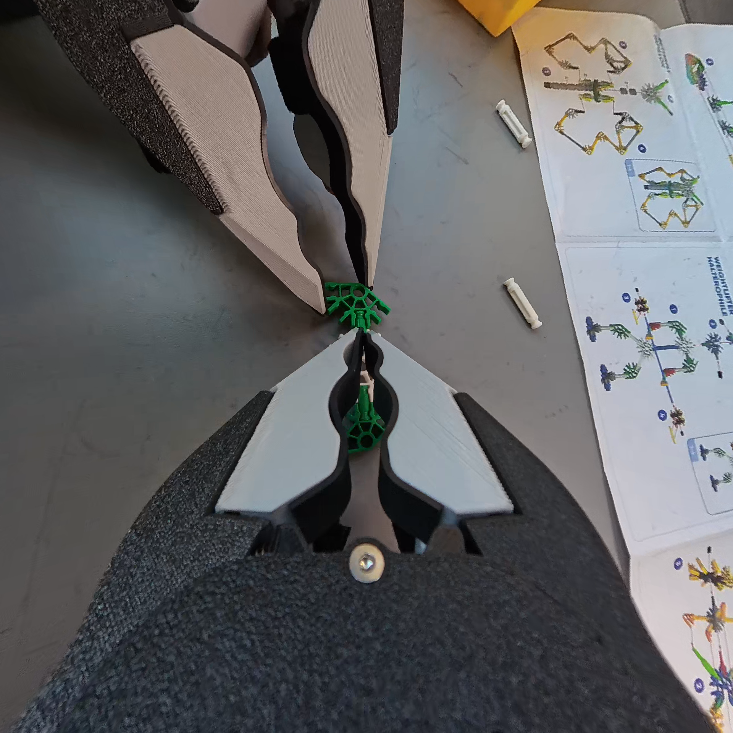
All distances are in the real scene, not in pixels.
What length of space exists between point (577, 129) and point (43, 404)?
13.85 inches

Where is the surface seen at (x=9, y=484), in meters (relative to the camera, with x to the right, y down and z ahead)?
(-0.146, 0.048, 0.125)

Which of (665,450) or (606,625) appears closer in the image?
(606,625)

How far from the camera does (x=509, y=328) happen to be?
0.599ft

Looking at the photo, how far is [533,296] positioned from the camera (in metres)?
0.189

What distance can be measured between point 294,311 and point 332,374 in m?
0.068

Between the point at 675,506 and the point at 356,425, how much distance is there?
0.200 meters

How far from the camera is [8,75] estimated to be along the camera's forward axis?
151 mm

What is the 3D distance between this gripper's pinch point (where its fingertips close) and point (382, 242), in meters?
0.062

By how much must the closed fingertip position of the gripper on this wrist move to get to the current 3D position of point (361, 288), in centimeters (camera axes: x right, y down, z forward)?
(-0.3, -2.6, 0.7)

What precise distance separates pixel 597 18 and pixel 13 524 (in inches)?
18.68

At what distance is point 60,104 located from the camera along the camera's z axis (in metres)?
0.153

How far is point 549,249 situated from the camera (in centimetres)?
19.7

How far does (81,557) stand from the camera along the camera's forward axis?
126mm

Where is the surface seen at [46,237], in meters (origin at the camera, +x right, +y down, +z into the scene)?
(-0.149, -0.060, 0.143)

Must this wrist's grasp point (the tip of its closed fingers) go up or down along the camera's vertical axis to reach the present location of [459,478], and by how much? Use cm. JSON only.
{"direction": "down", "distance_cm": 4.0}

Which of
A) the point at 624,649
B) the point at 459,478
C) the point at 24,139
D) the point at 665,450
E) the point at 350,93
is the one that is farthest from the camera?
the point at 665,450

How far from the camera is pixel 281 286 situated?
0.527ft

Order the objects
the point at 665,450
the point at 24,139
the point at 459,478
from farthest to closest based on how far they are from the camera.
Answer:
1. the point at 665,450
2. the point at 24,139
3. the point at 459,478

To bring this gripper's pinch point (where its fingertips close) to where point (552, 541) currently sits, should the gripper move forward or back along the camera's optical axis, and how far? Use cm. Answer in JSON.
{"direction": "back", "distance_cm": 9.4}

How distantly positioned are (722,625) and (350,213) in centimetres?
30.5

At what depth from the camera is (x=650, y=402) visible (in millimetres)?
193

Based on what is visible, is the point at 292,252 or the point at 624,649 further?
the point at 292,252

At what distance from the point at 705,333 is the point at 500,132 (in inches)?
7.67

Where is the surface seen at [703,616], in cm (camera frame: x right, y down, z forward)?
(19.2, 14.3, 17.6)

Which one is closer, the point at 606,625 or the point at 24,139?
the point at 606,625

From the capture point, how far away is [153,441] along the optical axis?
5.44 inches
